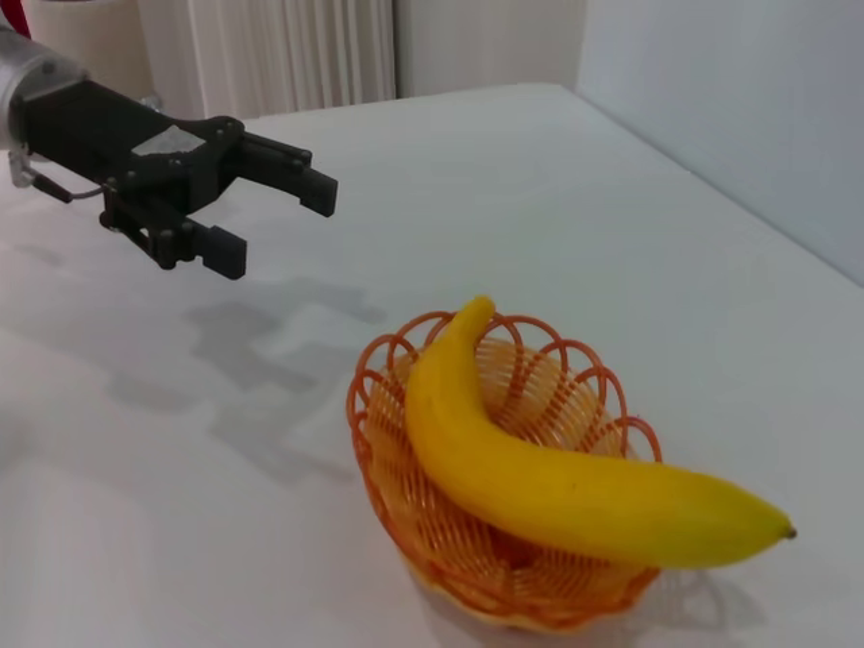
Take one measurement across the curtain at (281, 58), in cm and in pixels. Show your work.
Actual size ≈ 34.8 cm
Edges: (196, 58), (393, 58)
Size in pixels = 393 - 196 = 197 px
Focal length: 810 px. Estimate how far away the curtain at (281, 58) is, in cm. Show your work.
Distance from the camera = focal length * actual size / size in pixels = 810 * 34.8 / 197 = 143.1 cm
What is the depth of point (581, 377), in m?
0.395
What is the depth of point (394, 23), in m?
1.437
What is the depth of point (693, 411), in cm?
41.9
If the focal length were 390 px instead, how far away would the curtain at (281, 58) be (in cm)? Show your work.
Distance from the camera = focal length * actual size / size in pixels = 390 * 34.8 / 197 = 68.9 cm
